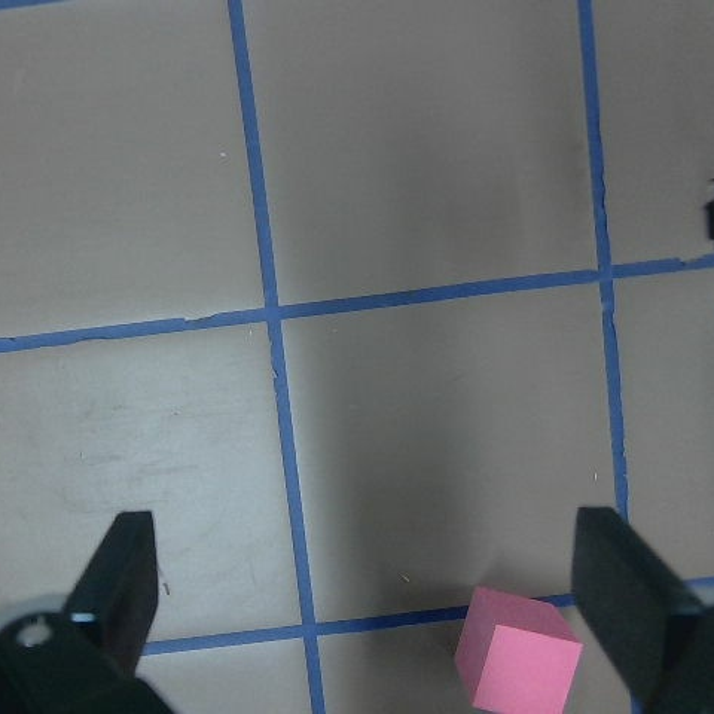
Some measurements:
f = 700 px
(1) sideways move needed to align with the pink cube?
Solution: Right: 11.6 centimeters
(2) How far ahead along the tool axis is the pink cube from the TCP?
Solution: 25.9 centimeters
